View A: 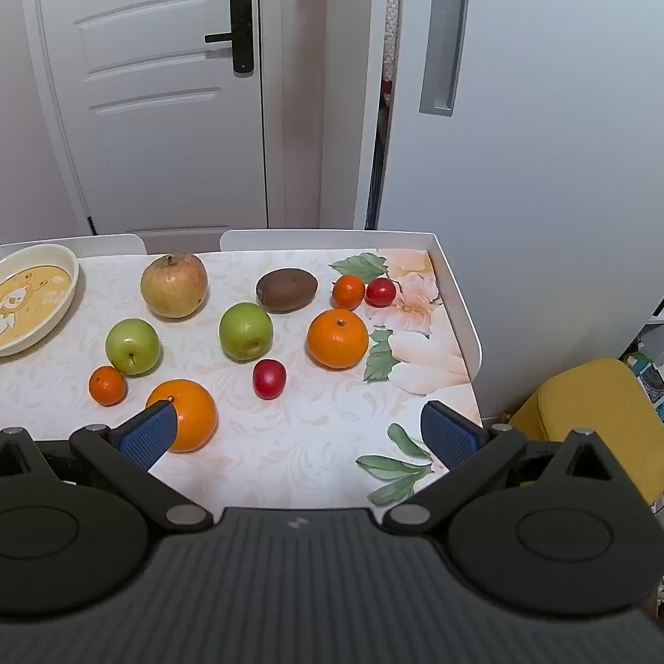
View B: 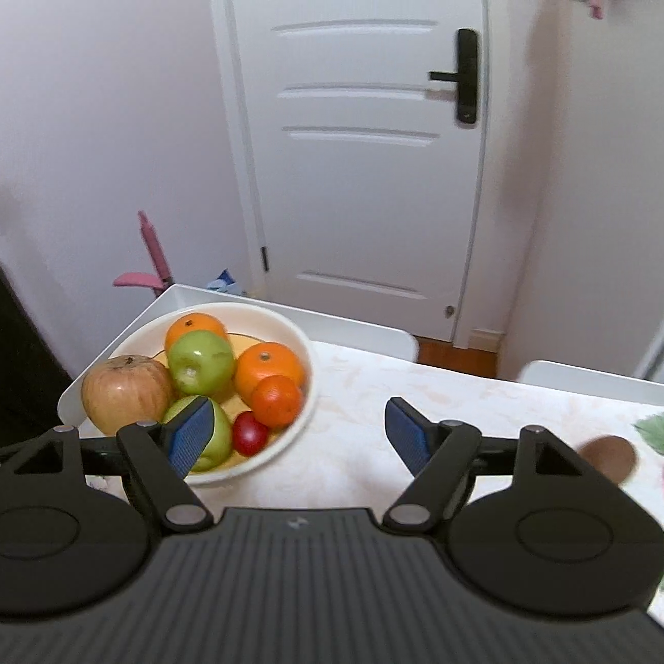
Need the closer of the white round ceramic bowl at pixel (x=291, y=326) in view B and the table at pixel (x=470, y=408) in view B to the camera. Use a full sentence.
Depth-wise, of the white round ceramic bowl at pixel (x=291, y=326) in view B and the table at pixel (x=470, y=408) in view B, the nearer is the table.
